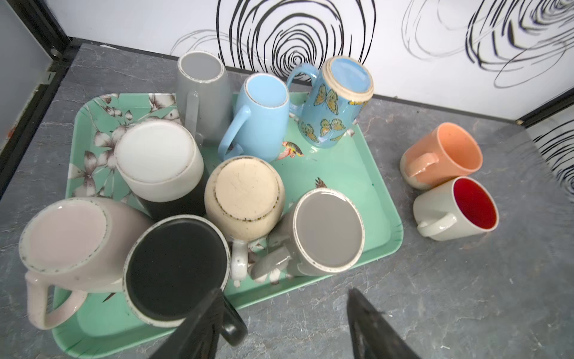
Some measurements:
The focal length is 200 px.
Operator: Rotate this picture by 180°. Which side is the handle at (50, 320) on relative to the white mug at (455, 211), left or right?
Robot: Right
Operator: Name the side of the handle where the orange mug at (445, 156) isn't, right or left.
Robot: Left
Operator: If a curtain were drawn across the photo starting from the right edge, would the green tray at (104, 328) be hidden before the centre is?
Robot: No
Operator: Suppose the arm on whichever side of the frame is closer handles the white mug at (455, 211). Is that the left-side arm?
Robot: No
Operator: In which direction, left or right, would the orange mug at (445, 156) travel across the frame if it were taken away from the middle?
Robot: Right
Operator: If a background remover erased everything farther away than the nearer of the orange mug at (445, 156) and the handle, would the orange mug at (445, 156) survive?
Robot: No
